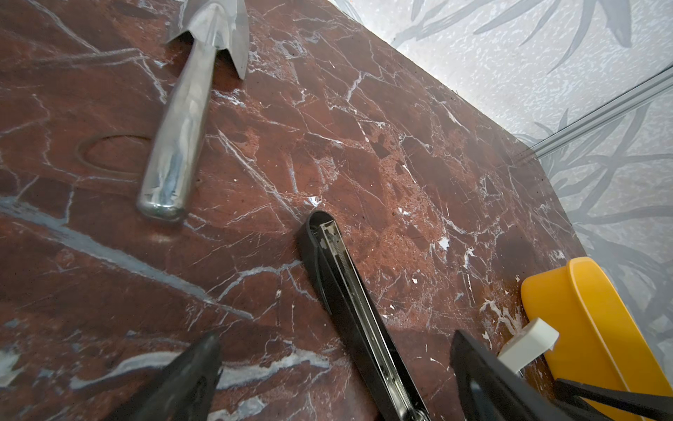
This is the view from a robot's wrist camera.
### A lid slides in horizontally and hides the metal trowel seen at (213, 19) only after hiding the marble seen at (340, 132). From which side of the image does it enter: left or right?
1: left 2: right
2

### If a vertical line swept across the image from left to right, which would it hit last: the metal trowel seen at (213, 19) or the marble seen at (340, 132)?
1: the marble 2: the metal trowel
1

### Which is safer from a crop that removes the bottom part of the photo, the marble seen at (340, 132) or the metal trowel seen at (213, 19)?
1: the metal trowel 2: the marble
1

